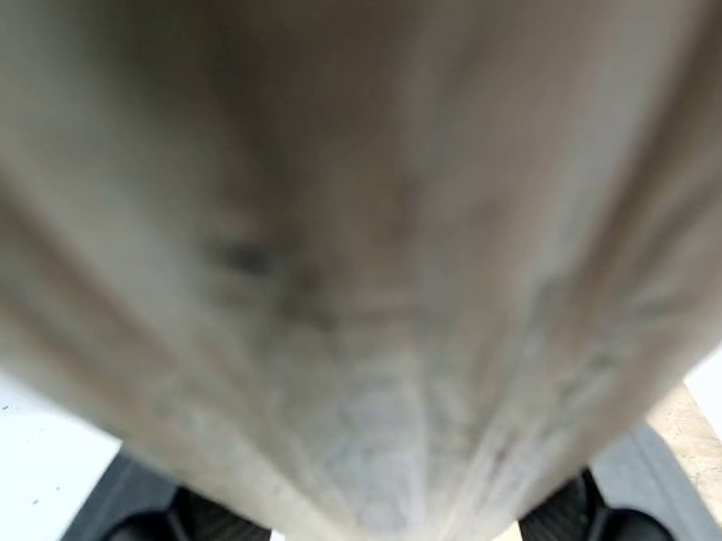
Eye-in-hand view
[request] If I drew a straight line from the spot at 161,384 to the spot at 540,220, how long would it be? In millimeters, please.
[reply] ~49 mm
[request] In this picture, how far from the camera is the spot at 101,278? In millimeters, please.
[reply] I'd estimate 47 mm.
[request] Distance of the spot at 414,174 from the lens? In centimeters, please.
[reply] Somewhere near 4.1 cm.
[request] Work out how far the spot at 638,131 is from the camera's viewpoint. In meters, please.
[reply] Roughly 0.040 m from the viewpoint.
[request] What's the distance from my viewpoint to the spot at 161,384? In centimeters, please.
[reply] 5.4 cm from the camera.
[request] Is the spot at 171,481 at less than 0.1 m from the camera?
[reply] Yes
